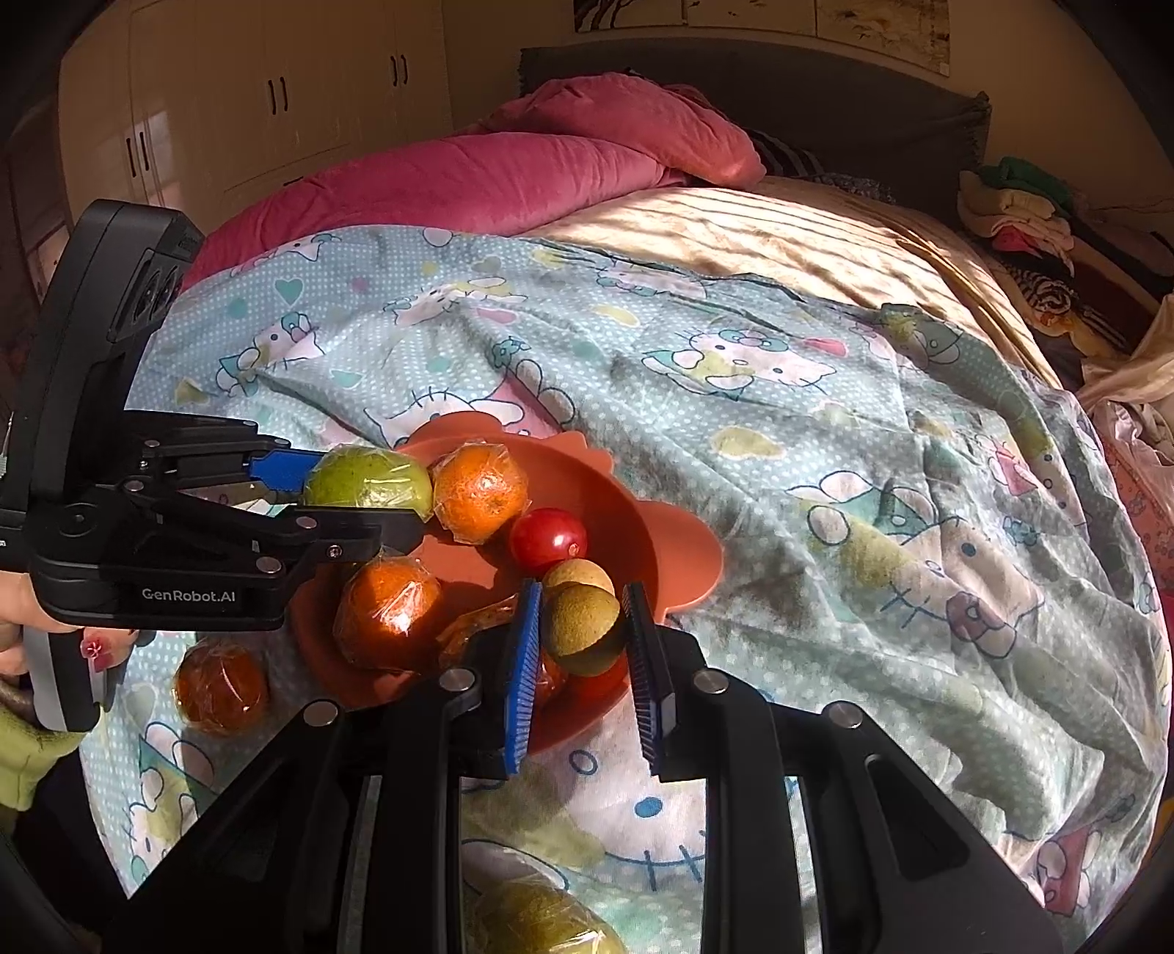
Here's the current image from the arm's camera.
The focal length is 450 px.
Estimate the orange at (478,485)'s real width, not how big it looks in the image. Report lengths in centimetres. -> about 3.8 cm
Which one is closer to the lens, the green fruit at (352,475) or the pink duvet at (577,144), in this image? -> the green fruit
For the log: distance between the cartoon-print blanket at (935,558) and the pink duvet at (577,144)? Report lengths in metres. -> about 0.750 m
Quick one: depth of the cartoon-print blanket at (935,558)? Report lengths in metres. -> about 0.146 m
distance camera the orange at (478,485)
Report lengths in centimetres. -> about 17.1 cm
